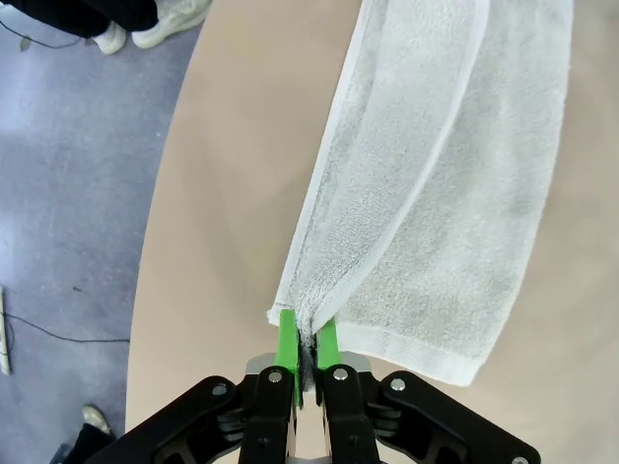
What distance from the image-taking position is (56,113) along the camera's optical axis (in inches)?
42.82

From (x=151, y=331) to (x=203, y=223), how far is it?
9.1cm

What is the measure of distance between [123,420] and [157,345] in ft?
4.808

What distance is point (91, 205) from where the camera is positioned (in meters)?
1.136

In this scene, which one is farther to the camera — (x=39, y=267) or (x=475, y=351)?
(x=39, y=267)

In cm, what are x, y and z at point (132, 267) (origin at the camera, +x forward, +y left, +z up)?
(116.3, 62.9, -12.5)

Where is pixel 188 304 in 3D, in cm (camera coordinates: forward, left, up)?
(23.0, 8.2, -4.9)

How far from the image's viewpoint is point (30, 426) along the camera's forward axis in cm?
134.6

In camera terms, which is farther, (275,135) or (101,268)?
(101,268)

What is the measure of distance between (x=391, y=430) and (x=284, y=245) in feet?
0.462

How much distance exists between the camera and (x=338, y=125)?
8.24 inches

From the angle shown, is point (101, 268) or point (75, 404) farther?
point (75, 404)

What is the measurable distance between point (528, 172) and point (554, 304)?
4.01 inches

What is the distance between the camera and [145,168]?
1.108 metres

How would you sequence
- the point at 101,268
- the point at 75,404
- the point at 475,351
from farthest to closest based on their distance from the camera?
1. the point at 75,404
2. the point at 101,268
3. the point at 475,351

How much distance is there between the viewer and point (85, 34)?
0.906 meters

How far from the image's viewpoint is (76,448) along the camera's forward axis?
1102 mm

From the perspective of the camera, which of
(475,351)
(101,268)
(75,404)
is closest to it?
(475,351)

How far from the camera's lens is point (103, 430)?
4.037 feet

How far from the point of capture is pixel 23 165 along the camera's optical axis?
3.685 ft

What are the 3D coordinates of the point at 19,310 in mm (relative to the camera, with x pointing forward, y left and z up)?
(1226, 1334, -357)

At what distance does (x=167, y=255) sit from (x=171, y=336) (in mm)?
59

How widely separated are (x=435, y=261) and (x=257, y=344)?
129 mm
